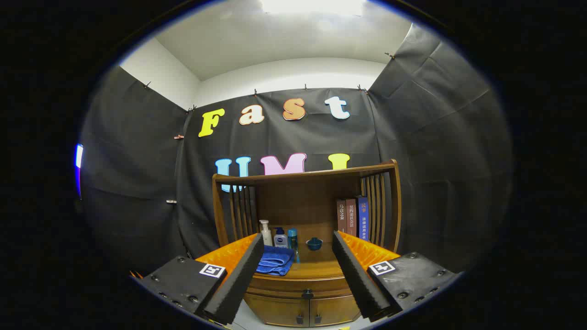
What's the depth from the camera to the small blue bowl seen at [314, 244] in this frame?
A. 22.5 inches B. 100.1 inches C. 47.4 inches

A.

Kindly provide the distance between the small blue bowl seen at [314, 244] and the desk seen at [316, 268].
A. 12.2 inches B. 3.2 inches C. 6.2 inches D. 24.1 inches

C.

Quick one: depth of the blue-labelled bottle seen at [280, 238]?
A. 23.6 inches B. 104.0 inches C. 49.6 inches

A.

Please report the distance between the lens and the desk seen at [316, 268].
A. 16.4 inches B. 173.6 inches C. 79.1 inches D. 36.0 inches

A.

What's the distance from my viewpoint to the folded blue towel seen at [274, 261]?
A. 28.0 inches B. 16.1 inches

B.

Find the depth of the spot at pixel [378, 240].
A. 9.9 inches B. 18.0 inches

B.

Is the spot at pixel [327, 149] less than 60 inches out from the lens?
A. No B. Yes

B.

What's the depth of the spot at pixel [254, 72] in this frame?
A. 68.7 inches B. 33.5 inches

A.

